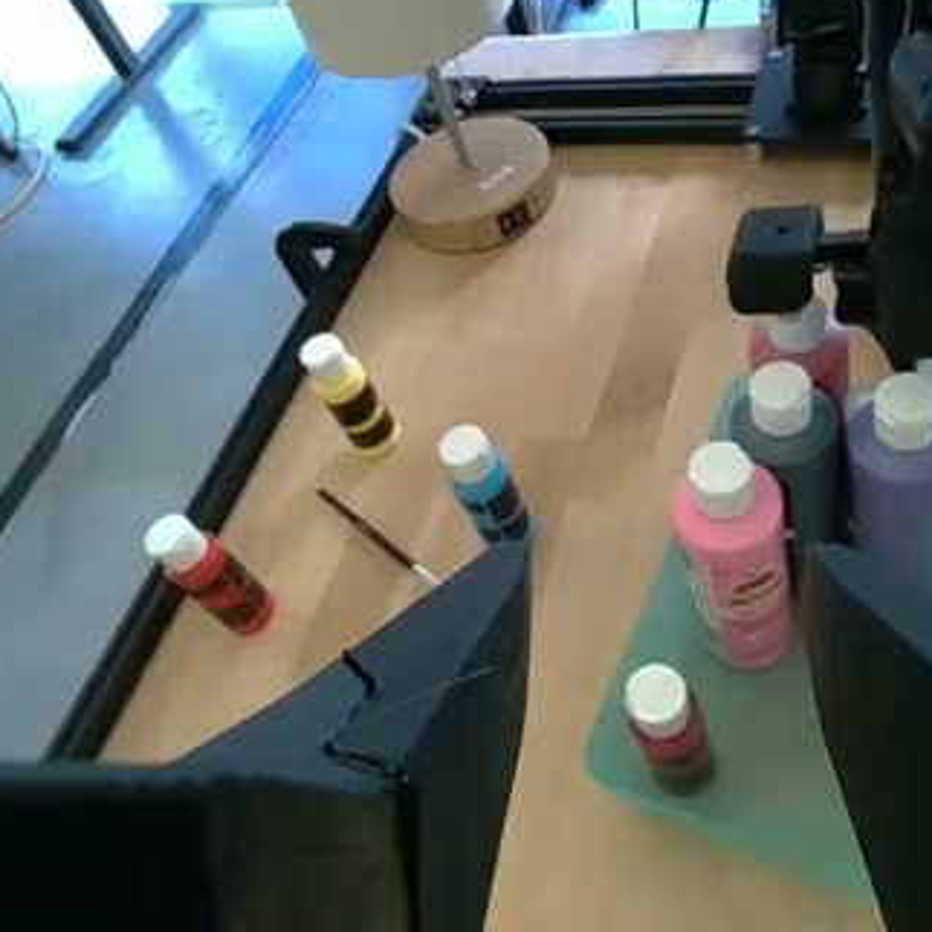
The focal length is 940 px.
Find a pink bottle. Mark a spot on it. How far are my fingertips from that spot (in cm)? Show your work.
Where the fingertips would meet: pixel (665, 584), depth ≈ 11.0 cm
Pink bottle: pixel (727, 499), depth ≈ 39.5 cm
Forward = object depth - fingertip depth = 39.5 - 11.0 = 28.5 cm
Right of the fingertips ≈ 5.3 cm
Down from the fingertips ≈ 1.4 cm
Distance = √(forward² + right² + down²) = √(28.5² + 5.3² + 1.4²) = 29.0 cm
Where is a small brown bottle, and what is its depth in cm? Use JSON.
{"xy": [658, 699], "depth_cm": 40.8}
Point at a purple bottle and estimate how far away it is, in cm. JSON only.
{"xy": [901, 429], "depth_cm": 39.4}
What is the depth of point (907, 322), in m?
0.352
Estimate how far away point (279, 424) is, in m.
0.697
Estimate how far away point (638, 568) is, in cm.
56.3
